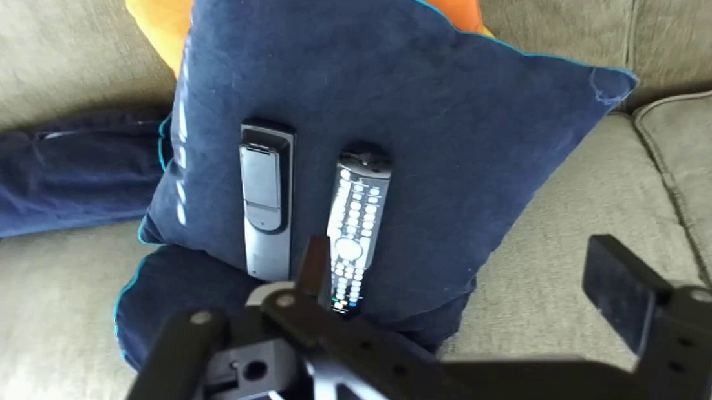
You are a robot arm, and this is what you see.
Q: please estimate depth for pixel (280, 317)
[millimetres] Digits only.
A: 109
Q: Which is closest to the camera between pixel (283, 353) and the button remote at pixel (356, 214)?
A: pixel (283, 353)
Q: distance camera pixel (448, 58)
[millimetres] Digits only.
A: 422
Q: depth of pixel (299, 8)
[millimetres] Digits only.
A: 398
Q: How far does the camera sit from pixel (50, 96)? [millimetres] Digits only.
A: 759
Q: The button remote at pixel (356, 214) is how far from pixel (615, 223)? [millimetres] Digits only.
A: 408
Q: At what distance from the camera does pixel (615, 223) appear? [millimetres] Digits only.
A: 636
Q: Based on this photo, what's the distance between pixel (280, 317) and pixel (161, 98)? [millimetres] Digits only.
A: 731
